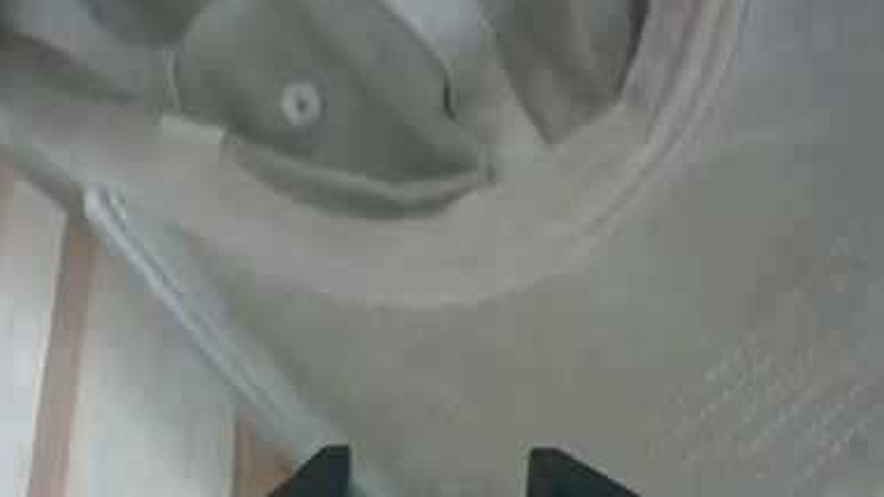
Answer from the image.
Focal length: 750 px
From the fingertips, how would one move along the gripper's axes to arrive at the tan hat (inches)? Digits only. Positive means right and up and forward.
1.6, 1.2, 2.3
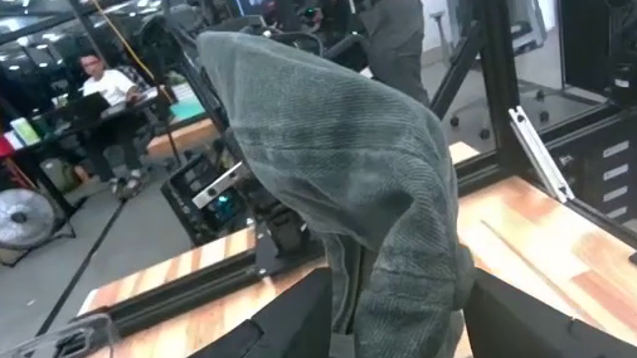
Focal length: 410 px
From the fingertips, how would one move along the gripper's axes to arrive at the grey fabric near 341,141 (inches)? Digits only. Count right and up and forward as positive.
-0.6, 1.5, 0.3
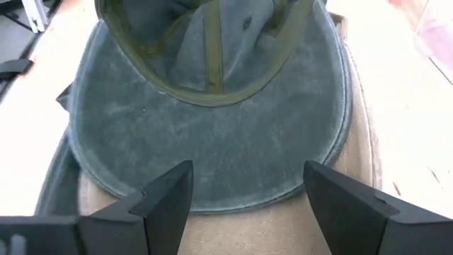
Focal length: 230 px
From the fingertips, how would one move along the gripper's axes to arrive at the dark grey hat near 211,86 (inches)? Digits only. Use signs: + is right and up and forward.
-0.9, 0.8, 3.8
